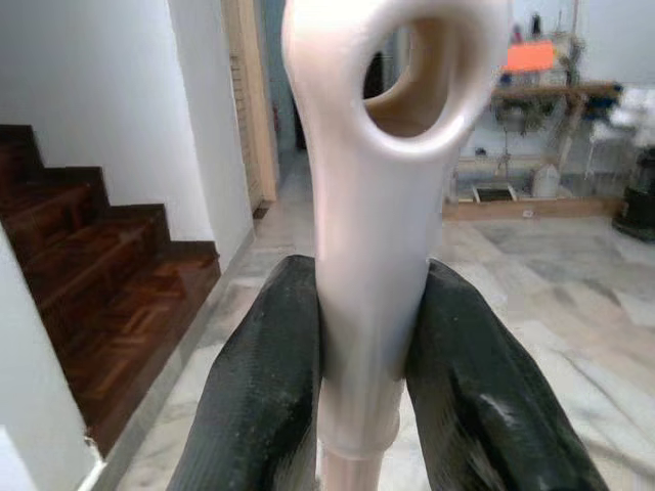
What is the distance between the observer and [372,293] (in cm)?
7.1

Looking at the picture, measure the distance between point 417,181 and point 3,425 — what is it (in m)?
0.911

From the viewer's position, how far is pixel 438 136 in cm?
6.1

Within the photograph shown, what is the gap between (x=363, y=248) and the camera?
0.066m

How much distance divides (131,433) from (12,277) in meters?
0.481

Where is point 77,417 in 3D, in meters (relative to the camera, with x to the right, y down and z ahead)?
(-0.515, 0.349, 0.833)

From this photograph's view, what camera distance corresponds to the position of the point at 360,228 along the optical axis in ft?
0.213

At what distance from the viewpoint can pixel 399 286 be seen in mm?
71

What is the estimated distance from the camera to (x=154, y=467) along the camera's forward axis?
0.970 metres

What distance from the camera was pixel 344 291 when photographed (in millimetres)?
72

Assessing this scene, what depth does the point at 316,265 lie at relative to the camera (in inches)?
3.00

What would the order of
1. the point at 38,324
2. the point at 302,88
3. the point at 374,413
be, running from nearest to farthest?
the point at 302,88 → the point at 374,413 → the point at 38,324

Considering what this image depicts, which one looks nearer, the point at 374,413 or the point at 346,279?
the point at 346,279

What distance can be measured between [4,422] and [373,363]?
0.882 m

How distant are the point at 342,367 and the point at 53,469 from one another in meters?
0.969

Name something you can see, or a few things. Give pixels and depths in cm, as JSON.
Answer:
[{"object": "pale broom handle", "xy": [370, 247], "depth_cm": 6.6}]

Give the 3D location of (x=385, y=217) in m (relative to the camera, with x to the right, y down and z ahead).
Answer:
(0.008, -0.004, 0.063)
